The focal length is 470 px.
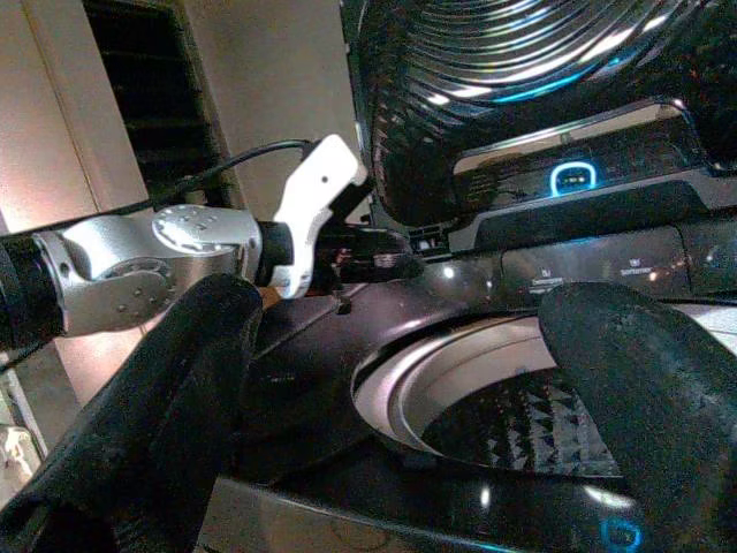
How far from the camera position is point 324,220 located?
0.295 metres

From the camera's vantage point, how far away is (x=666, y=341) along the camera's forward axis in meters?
0.070

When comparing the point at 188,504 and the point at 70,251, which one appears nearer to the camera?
the point at 188,504

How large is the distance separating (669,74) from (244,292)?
50.3 cm

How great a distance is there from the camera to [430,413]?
0.518 m

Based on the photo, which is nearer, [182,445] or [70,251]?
[182,445]

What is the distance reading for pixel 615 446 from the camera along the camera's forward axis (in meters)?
0.083

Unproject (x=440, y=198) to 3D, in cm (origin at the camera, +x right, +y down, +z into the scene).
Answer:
(8.8, -8.9, 57.6)

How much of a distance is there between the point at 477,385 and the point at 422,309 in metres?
0.111

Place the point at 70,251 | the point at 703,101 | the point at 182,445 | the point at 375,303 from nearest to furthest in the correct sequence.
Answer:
the point at 182,445 < the point at 70,251 < the point at 703,101 < the point at 375,303

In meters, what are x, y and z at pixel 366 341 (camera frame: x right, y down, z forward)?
(-0.003, 0.081, 0.538)

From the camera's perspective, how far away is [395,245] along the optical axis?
39.2 centimetres

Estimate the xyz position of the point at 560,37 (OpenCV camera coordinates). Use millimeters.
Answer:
(193, -235, 469)

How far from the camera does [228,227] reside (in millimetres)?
279

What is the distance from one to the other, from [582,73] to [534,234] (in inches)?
6.98

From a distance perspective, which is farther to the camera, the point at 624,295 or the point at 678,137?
the point at 678,137

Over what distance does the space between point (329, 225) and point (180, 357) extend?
9.73 inches

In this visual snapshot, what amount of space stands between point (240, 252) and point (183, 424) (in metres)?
0.219

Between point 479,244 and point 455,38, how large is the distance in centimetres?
23.8

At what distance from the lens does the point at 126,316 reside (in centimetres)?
25.3

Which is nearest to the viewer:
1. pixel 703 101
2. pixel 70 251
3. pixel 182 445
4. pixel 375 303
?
pixel 182 445

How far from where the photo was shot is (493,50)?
504 mm

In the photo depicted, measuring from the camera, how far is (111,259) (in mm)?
238
